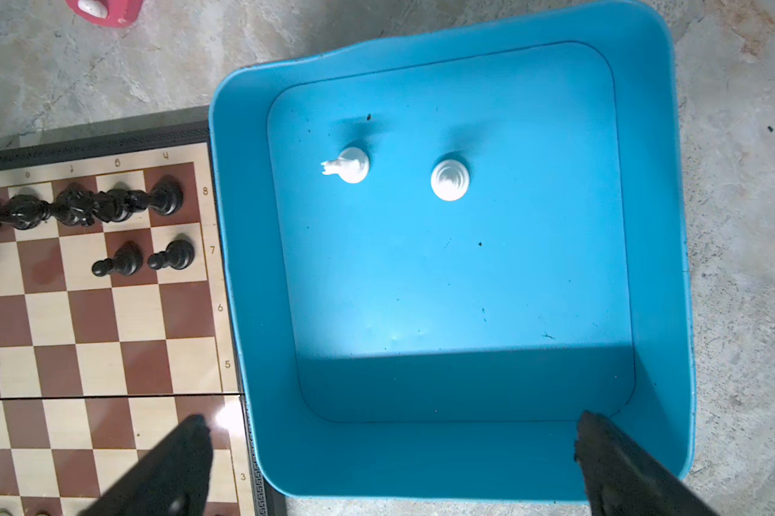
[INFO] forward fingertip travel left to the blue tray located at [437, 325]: 11.0 cm
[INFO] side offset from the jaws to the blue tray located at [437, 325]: Right by 2.8 cm
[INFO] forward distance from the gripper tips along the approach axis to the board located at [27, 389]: 12.0 cm
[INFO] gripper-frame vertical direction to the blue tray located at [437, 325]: Down
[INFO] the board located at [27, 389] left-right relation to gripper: Left
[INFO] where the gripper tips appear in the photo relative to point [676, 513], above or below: Above
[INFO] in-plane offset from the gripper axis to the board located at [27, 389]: Left by 22.8 cm, down by 12.3 cm
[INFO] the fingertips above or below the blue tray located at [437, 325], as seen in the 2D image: Below
